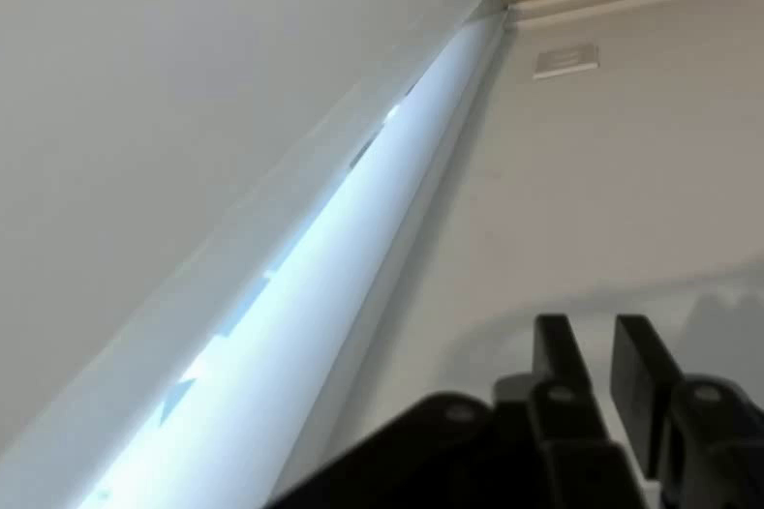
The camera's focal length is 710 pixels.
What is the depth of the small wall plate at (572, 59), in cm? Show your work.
Actual span ≈ 7.0 cm
Edges: (535, 66), (597, 54)
Span in the image = √((597 − 535)² + (66 − 54)²) = 63 px
Distance from the camera = focal length × actual span / span in the image = 710 × 7.0 / 63 = 78.9 cm
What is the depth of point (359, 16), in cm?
62.6
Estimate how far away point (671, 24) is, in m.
0.830
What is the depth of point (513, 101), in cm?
71.5
